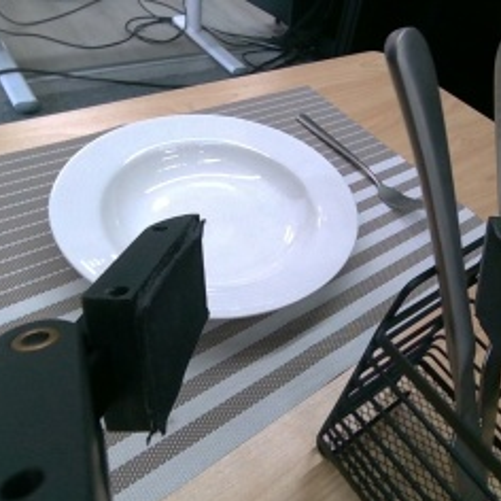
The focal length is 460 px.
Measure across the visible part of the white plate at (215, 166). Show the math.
Actual size ≈ 20.5 cm
Edge pixels: (65, 168), (347, 254)
Size in the image = √((347 - 65)² + (254 - 168)²) = 295 px
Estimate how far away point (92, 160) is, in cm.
33.3
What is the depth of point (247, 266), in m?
0.324
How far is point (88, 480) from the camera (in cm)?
4.7
